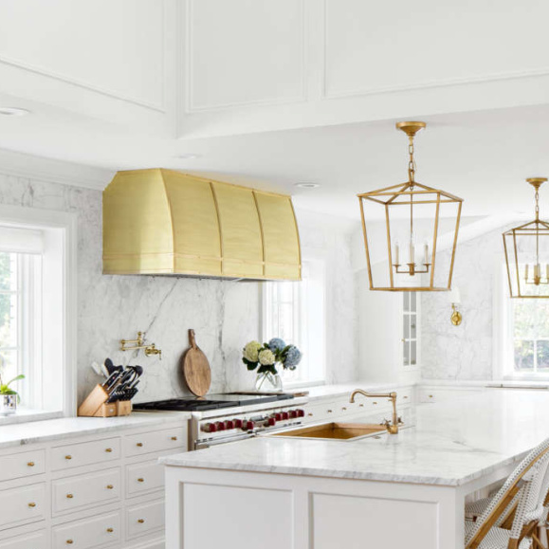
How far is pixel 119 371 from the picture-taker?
6.40m

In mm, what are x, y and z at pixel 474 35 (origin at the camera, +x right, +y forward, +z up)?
(928, 4592, 1109)

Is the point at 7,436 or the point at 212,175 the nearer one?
the point at 7,436

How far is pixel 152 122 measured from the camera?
5205 millimetres

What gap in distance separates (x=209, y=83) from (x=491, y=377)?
572 cm

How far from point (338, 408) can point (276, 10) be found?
4021 mm

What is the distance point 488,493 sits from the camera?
505cm

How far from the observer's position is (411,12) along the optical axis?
188 inches

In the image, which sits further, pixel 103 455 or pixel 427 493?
pixel 103 455

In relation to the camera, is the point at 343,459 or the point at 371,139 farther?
the point at 371,139

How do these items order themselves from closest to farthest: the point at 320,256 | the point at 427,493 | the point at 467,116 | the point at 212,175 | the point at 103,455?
the point at 427,493 → the point at 467,116 → the point at 103,455 → the point at 212,175 → the point at 320,256

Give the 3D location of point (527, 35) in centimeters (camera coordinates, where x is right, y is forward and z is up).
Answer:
(115, 447, 108)

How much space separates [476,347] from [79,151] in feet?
18.3

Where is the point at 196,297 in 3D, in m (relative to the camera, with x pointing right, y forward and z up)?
(-0.58, 7.52, -0.17)

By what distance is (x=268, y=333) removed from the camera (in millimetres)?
8673

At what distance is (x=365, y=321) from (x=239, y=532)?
5.95 meters

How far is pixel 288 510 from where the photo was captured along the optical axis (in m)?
4.03

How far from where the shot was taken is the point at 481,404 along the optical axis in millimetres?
6516

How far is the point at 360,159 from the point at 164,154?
3.90ft

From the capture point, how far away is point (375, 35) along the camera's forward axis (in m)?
4.85

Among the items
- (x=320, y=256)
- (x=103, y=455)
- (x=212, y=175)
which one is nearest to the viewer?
(x=103, y=455)

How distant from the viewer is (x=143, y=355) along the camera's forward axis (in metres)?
6.97

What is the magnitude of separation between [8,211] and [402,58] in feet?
8.23
